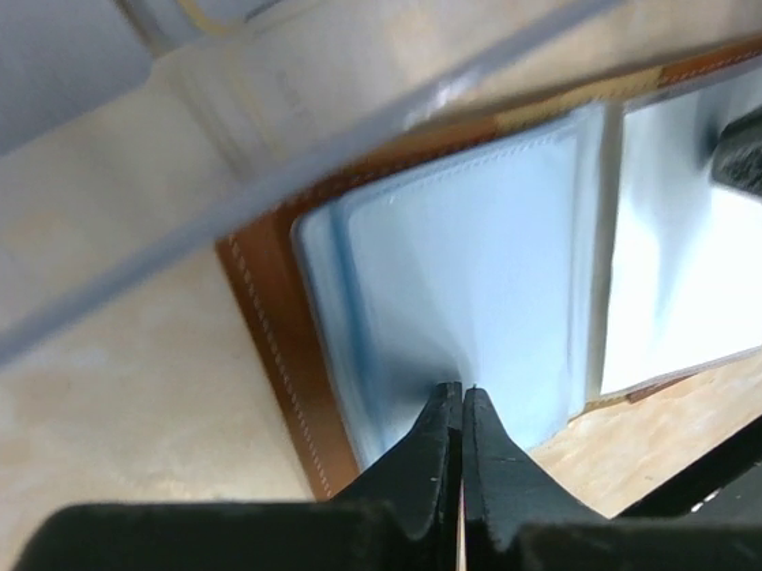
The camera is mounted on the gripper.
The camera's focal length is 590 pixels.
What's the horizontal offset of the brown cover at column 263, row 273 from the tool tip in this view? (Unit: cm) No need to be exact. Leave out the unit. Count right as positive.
-4

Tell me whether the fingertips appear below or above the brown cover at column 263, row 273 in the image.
below

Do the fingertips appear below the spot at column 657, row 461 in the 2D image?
no

